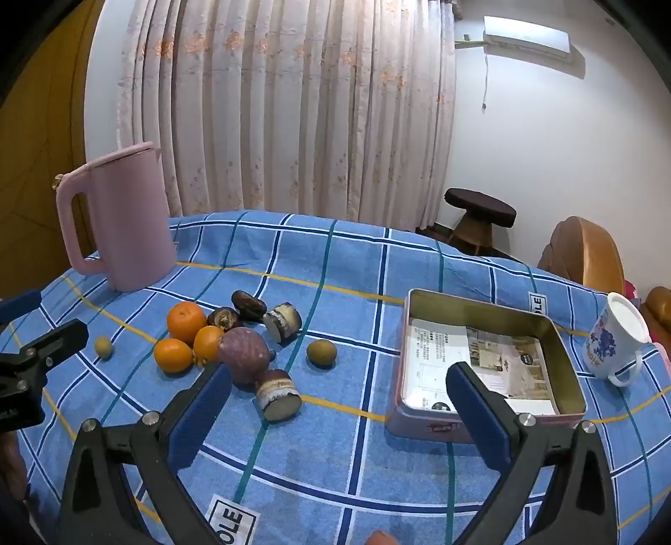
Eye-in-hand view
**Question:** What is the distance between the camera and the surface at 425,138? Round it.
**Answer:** About 167 cm.

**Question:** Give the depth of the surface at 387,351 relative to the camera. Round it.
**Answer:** It's 26 cm away.

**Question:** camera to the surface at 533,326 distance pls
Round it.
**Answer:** The surface at 533,326 sits about 26 cm away.

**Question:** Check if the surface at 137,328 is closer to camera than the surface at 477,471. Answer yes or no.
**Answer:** No.

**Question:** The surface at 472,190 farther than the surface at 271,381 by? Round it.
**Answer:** 185 cm.

